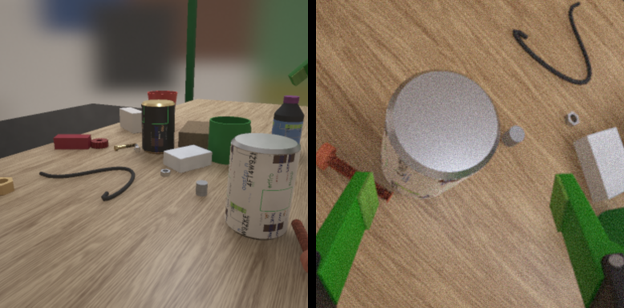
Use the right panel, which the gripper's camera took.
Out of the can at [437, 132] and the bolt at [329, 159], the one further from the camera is the bolt.
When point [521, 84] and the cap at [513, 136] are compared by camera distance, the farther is point [521, 84].
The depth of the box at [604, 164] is 31.6 cm.
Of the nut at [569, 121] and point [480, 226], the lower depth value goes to point [480, 226].
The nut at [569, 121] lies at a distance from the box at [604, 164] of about 6.6 cm.
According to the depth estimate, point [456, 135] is 17.9 cm from the camera.
